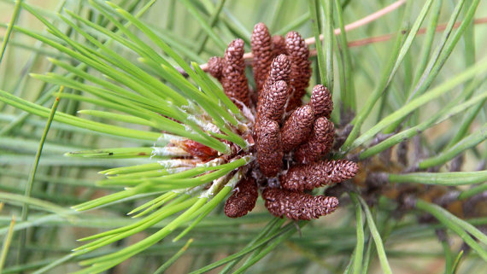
**Question:** the brown pollen cone seen at (297,67) further than 100 millimeters from cam
(yes/no)
**Answer:** Yes.

**Question:** Measure pixel (230,148) to the brown pollen cone seen at (297,67), straight line. (in mm)
**Answer:** About 30 millimeters.

**Question:** Less than 400 millimeters between the lens and pixel (237,71)? (yes/no)
**Answer:** Yes.

**Question:** In this picture, how far from the camera is pixel (230,148) (mm)?
**Answer:** About 168 millimeters.

